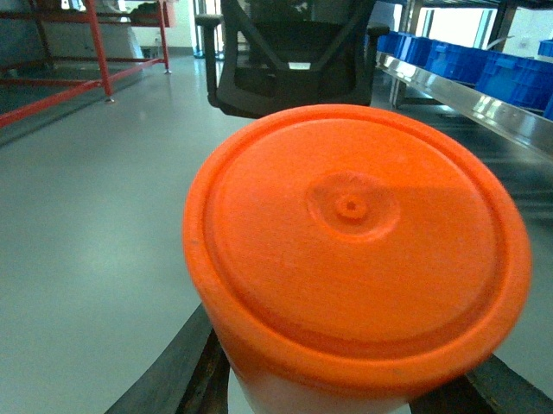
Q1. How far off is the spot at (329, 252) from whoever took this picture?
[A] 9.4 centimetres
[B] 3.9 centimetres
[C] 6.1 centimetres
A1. C

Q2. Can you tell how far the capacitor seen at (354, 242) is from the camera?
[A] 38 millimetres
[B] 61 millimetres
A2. B

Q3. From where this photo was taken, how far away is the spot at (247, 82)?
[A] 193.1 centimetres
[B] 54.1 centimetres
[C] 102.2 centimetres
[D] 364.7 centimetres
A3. C

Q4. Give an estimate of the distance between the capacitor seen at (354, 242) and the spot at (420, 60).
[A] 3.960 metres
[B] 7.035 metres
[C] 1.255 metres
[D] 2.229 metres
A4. D

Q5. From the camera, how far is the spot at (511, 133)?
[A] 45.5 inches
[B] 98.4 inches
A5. A

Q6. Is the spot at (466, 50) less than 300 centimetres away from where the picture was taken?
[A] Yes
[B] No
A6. A

